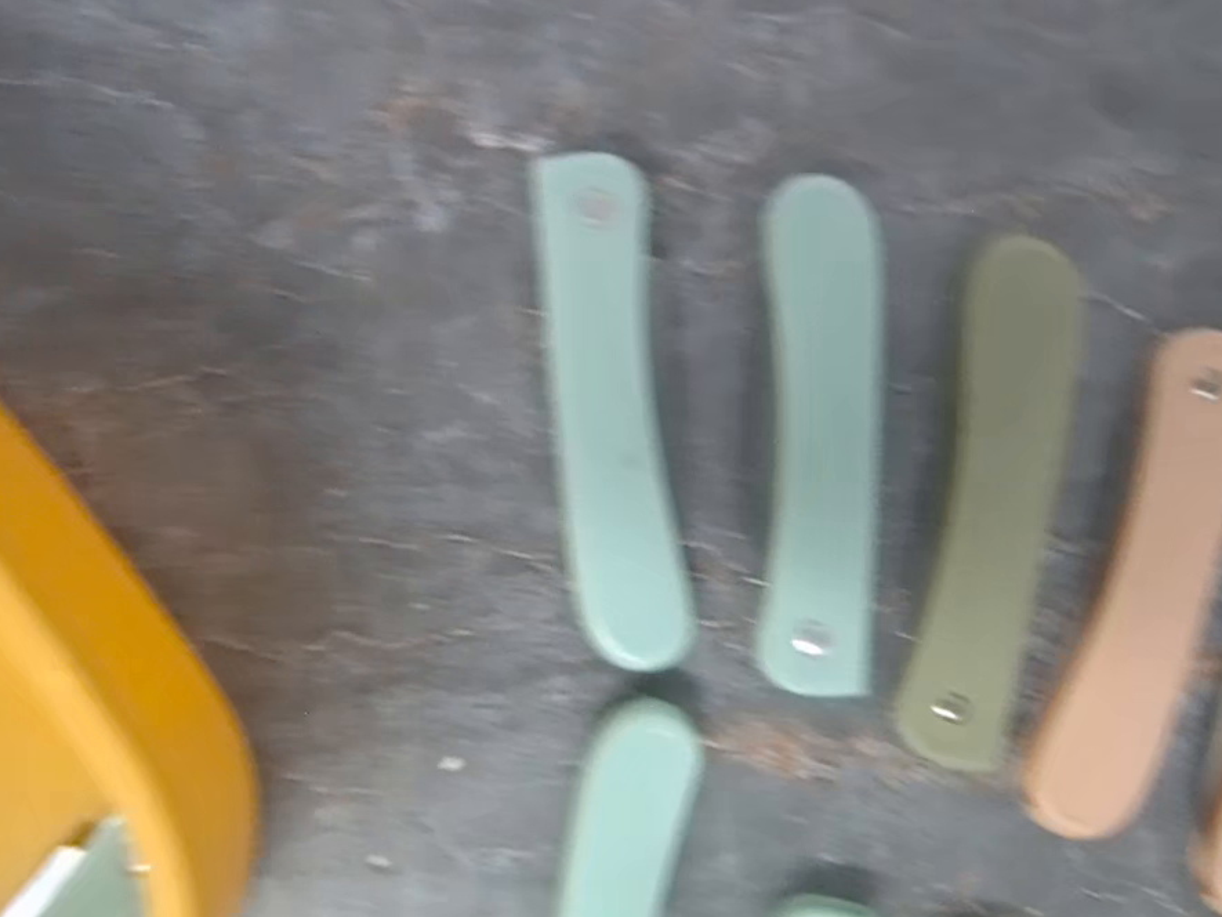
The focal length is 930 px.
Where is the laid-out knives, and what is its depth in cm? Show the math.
Pixel: (1143, 573)
Endpoints: (1106, 572), (1211, 605)
Apparent size = √((1211 - 1106)² + (605 - 572)²) = 110 px
Actual size ≈ 2.2 cm
Depth = focal length · actual size / apparent size = 930 · 2.2 / 110 = 18.6 cm
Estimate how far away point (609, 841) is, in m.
0.191
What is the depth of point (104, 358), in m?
0.199
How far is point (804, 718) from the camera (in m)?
0.198
